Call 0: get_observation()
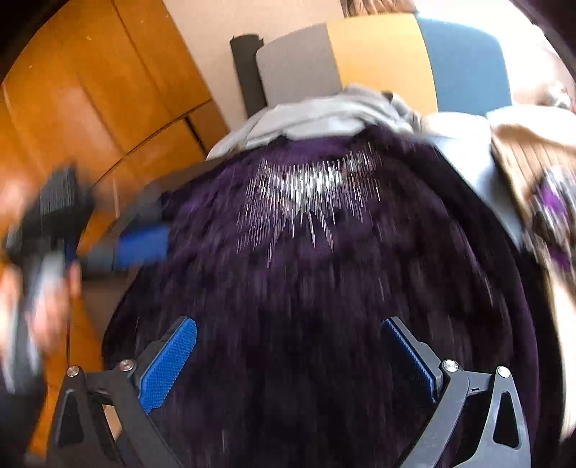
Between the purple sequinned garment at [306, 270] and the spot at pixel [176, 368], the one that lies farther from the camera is the purple sequinned garment at [306, 270].
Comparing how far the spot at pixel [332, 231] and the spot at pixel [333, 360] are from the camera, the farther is the spot at pixel [332, 231].
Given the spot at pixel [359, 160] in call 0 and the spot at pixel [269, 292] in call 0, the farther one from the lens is the spot at pixel [359, 160] in call 0.
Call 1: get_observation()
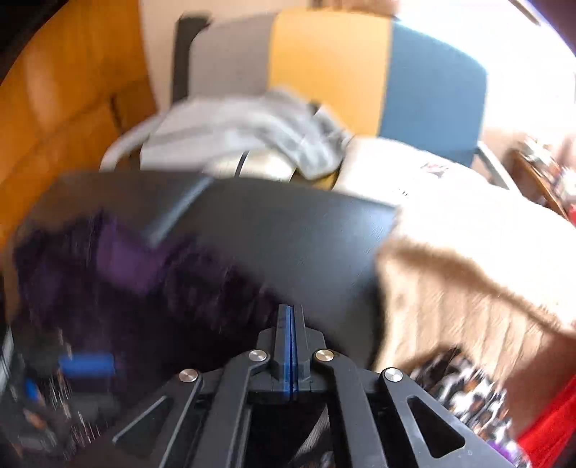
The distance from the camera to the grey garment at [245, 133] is 504 mm.
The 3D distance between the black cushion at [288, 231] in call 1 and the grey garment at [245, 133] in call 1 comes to 399 mm.
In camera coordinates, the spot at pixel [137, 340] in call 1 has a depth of 156 mm.
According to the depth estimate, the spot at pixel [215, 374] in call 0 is 153 mm from the camera.
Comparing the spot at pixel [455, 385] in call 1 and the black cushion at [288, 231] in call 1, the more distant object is the black cushion at [288, 231] in call 1.
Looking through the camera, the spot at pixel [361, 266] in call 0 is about 173 mm away.
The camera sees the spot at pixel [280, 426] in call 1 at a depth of 128 mm.
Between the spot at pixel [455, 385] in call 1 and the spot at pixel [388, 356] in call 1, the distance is 61 mm.
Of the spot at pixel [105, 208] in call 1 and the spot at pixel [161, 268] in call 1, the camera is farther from the spot at pixel [105, 208] in call 1.
